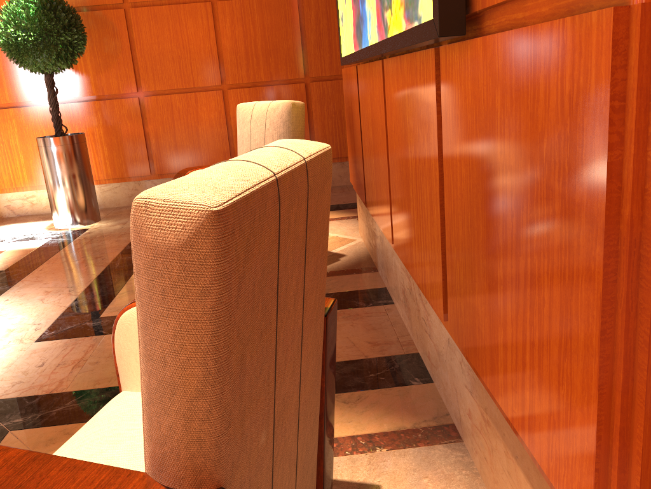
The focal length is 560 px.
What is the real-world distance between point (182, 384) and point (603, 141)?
0.60 meters

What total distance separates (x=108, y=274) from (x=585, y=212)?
10.7 feet

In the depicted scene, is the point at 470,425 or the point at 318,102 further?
the point at 318,102

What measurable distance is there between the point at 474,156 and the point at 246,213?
0.66 metres

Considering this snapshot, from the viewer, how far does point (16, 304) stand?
314cm

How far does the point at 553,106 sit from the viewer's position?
82 cm

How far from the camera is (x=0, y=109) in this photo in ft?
17.5

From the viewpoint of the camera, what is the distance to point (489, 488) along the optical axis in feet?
4.77

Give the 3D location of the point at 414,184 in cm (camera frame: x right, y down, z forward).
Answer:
(29, -12, 181)

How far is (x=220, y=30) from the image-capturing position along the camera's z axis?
5.29 m

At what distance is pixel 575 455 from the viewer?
0.86 metres

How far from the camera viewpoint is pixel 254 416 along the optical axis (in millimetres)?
818

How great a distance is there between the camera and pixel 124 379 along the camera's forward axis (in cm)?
140

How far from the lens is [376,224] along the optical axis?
3.07 meters

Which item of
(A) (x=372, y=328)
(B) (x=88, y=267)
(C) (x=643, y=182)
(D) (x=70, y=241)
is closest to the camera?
(C) (x=643, y=182)

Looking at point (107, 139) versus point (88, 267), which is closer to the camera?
point (88, 267)

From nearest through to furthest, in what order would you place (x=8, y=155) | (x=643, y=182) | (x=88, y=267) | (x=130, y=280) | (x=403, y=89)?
1. (x=643, y=182)
2. (x=403, y=89)
3. (x=130, y=280)
4. (x=88, y=267)
5. (x=8, y=155)

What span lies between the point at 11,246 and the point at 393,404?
3.73m

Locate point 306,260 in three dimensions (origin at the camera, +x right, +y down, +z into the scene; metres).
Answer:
(-0.03, 0.07, 1.00)

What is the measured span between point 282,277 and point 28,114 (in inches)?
211

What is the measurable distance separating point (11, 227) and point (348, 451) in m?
4.57

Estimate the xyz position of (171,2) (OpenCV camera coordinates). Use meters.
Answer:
(-1.42, -2.03, 5.22)
